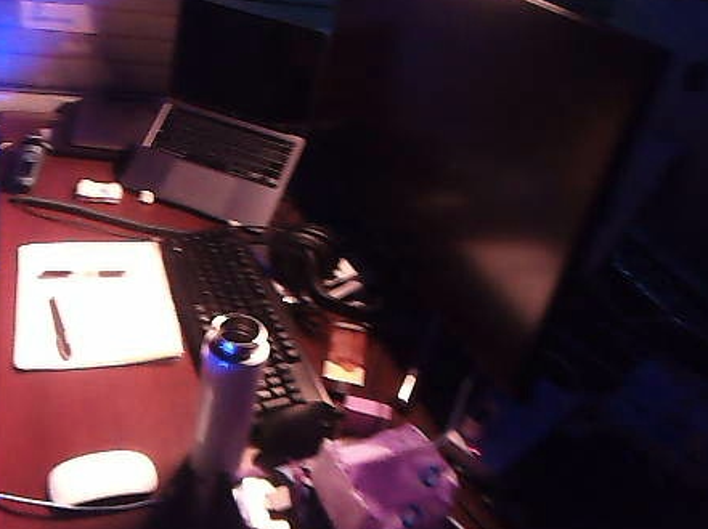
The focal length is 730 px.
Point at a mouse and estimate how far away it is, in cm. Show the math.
Pixel: (108, 478)
Endpoints: (49, 481), (156, 473)
Apparent size = sqrt((156 - 49)^2 + (481 - 473)^2) = 107 px
Physical size ≈ 11.5 cm
Distance from the camera = focal length * physical size / apparent size = 730 * 11.5 / 107 = 78.5 cm
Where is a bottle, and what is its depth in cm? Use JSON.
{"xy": [236, 350], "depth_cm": 75.8}
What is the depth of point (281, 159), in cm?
140.8
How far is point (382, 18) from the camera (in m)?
1.06
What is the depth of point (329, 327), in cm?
111.1
